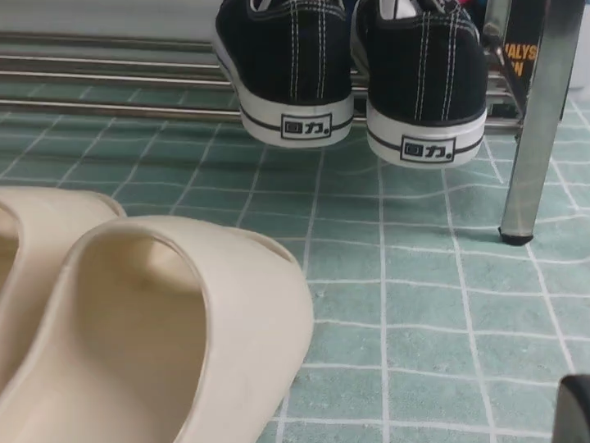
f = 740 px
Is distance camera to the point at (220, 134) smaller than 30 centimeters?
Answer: No
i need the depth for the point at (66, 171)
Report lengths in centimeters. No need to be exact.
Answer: 54 centimeters
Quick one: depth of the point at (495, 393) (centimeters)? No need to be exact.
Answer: 33 centimeters
